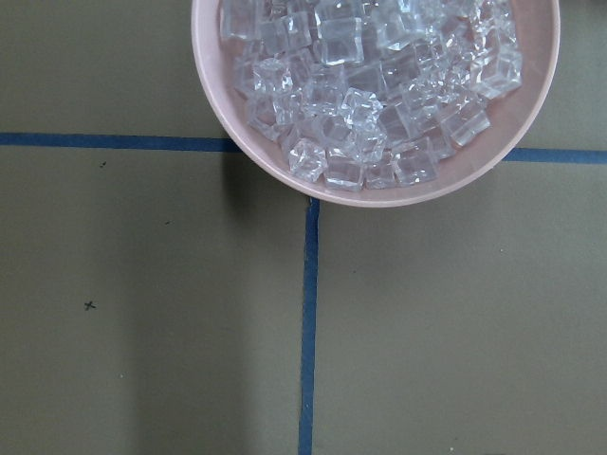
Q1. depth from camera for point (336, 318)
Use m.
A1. 0.337 m

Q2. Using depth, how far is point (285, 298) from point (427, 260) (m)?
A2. 0.112 m

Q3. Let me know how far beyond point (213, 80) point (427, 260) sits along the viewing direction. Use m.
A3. 0.086 m

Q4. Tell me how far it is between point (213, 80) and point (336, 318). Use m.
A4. 0.193 m

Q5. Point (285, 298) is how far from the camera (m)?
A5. 0.336 m

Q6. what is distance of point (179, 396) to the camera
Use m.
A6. 0.336 m

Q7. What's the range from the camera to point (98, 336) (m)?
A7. 0.336 m

